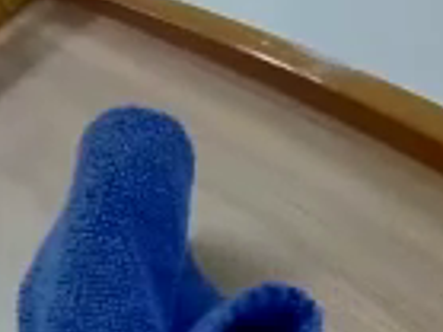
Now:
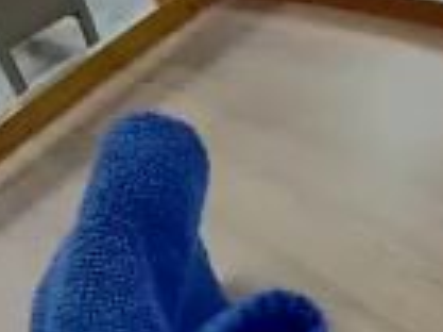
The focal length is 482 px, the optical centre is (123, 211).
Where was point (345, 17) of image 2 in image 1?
[150, 45]
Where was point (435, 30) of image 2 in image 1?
[238, 74]
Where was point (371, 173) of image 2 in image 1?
hidden
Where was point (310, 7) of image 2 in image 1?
[120, 26]
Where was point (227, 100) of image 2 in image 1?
out of view
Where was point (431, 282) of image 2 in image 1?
out of view
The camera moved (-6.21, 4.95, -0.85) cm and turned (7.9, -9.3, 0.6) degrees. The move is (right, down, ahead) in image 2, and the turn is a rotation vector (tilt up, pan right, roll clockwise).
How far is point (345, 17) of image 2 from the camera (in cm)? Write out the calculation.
Same point in image 1: (150, 45)
Lens distortion: too large to triangulate
Depth by eye: about 20.8 cm
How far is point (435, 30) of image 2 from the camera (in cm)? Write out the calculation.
Same point in image 1: (238, 74)
Lens distortion: too large to triangulate
Depth by eye: about 17.7 cm
